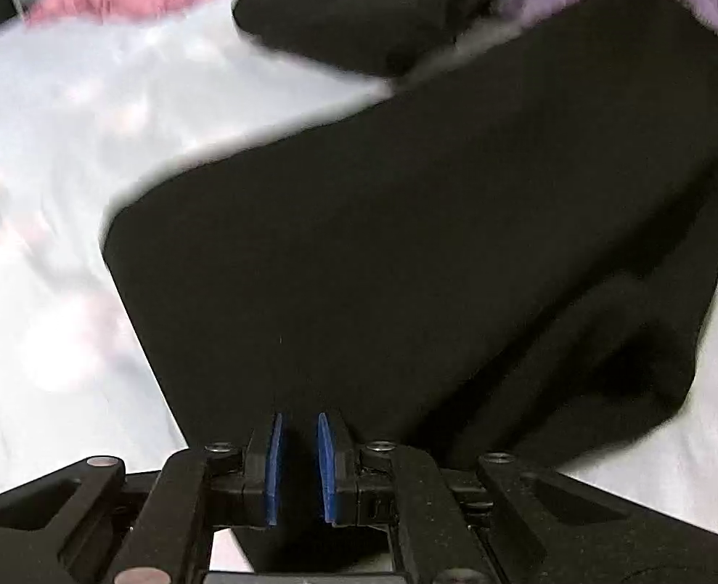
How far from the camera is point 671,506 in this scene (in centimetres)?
17.4

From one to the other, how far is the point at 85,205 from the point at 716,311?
0.42 m

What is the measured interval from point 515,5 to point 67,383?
54.1 cm

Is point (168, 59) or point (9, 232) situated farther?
point (168, 59)

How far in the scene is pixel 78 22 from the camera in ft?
3.00

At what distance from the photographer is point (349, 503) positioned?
0.305ft

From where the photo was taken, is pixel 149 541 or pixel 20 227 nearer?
pixel 149 541

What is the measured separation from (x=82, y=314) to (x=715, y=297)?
0.35 metres

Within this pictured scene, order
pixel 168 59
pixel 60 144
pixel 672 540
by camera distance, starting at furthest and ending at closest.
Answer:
pixel 168 59, pixel 60 144, pixel 672 540

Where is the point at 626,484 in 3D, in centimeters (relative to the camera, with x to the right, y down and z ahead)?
(10.6, 7.4, 18.5)

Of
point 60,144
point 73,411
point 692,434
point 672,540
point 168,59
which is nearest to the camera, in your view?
point 672,540

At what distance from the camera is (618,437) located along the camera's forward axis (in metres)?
0.19

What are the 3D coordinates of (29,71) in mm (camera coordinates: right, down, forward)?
(-525, -362, 710)

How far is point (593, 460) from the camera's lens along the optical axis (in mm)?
185

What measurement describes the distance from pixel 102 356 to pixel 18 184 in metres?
0.27

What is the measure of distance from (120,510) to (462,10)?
1.496 feet

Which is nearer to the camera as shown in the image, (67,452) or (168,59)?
(67,452)

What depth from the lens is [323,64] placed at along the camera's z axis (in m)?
0.48

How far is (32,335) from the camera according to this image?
0.916 feet

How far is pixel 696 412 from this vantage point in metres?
0.20

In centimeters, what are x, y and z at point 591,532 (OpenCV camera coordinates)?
(3.5, 3.5, 6.9)

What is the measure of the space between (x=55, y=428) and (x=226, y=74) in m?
0.40

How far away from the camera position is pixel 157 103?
1.580ft
